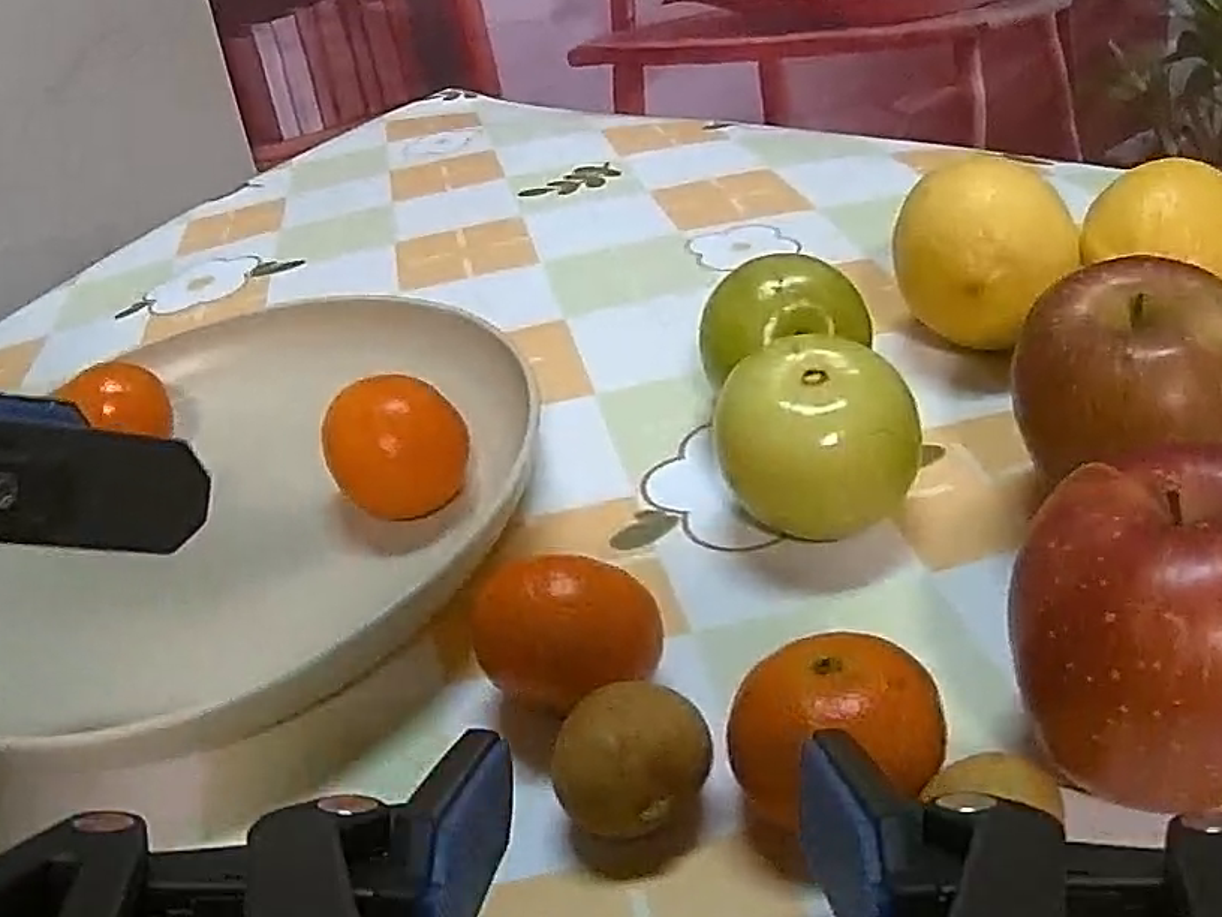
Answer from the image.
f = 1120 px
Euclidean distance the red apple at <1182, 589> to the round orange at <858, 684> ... 6 cm
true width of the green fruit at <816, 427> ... 5 cm
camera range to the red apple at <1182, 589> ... 15 cm
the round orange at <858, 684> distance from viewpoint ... 18 cm
